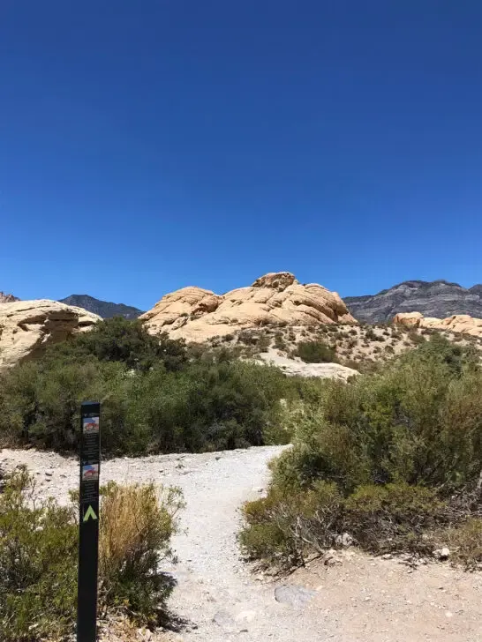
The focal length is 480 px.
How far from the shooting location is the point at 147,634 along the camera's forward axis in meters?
3.66

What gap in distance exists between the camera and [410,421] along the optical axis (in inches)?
235

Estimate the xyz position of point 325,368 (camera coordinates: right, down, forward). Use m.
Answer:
(4.47, 2.51, 25.25)

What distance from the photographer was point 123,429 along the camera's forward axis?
11.2 metres

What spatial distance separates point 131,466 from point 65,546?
642cm

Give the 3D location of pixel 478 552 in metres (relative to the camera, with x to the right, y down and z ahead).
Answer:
(2.19, 2.14, 4.40)

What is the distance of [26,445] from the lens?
1088 centimetres

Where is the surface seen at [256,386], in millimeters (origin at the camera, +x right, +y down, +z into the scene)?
(468, 1994, 14430)

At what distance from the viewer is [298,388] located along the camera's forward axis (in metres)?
16.3

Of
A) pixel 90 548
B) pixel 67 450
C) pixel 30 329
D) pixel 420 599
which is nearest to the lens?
pixel 90 548

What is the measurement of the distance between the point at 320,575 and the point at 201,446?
740cm

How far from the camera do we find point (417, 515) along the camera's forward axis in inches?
196

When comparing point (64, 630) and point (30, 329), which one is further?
point (30, 329)

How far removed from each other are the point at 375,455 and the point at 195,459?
19.0ft

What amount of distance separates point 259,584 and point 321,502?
1094 mm

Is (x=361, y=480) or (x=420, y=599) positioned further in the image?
(x=361, y=480)

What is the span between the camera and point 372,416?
604 centimetres

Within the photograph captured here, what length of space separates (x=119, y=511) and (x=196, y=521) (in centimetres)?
303

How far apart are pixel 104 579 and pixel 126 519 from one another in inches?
19.8

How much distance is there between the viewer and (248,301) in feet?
167

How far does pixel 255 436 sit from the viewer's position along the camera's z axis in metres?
13.2

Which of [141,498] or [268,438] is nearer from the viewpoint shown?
[141,498]

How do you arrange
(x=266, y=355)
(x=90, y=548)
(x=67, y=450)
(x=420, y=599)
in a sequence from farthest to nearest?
(x=266, y=355)
(x=67, y=450)
(x=420, y=599)
(x=90, y=548)
